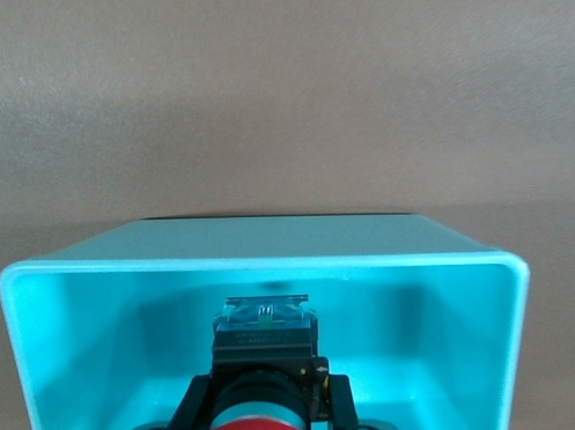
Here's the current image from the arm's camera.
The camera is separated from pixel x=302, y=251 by 0.129 meters.
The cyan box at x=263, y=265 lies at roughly 0.122 meters from the camera.
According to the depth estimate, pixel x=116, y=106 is 0.183 meters from the camera.
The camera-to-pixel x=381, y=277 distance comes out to 0.197 meters.
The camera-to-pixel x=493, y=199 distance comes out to 0.188 meters.
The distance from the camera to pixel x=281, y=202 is 0.191 meters.
